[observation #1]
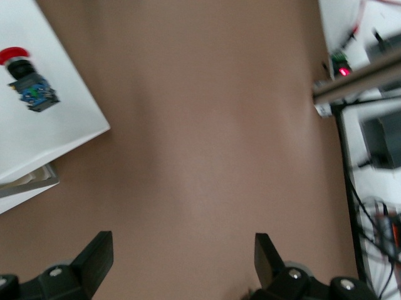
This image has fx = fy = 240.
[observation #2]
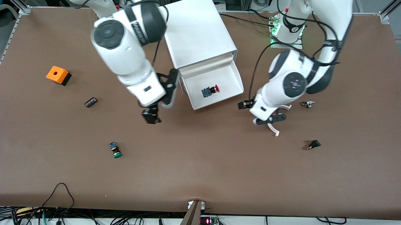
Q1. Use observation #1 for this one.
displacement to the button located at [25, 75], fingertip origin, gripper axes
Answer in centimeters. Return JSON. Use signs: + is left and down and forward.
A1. {"left_cm": 21.2, "down_cm": -13.9, "forward_cm": 16.0}

